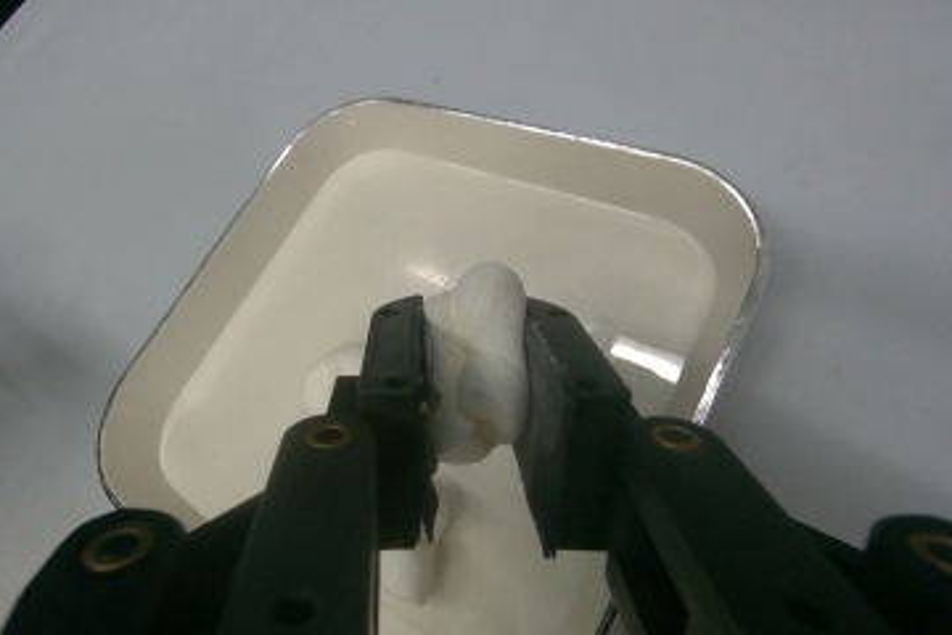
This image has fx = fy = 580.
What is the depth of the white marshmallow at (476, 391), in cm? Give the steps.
Actual size ~ 3.3 cm
Endpoints: (473, 268), (479, 459)
Apparent size = sqrt((479 - 473)**2 + (459 - 268)**2) = 191 px
Distance from the camera = focal length * actual size / apparent size = 580 * 3.3 / 191 = 10.0 cm
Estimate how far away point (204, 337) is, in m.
0.19
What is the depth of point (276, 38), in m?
0.27
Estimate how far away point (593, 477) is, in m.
0.07
